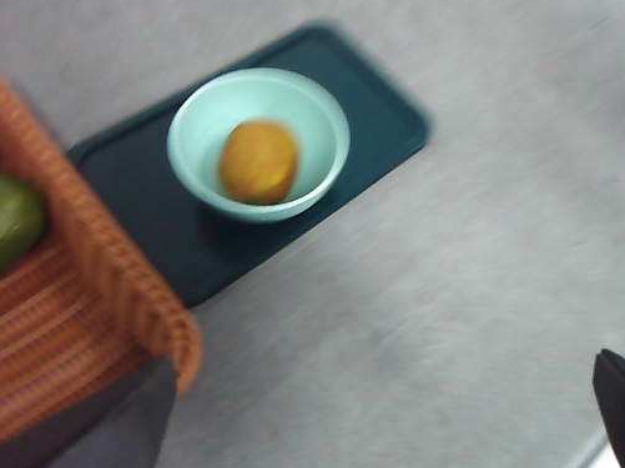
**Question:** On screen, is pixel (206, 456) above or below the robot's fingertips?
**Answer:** below

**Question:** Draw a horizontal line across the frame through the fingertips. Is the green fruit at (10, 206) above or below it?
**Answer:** above

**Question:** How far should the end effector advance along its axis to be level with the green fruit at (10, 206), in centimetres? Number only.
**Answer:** 23.6

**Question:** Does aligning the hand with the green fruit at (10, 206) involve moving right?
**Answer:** no

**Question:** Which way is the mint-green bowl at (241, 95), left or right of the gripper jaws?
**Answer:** left

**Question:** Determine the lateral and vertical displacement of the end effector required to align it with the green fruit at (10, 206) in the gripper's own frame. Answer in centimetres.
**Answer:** 23.8 to the left, then 3.8 down

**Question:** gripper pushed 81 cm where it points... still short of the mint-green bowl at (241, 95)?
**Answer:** no

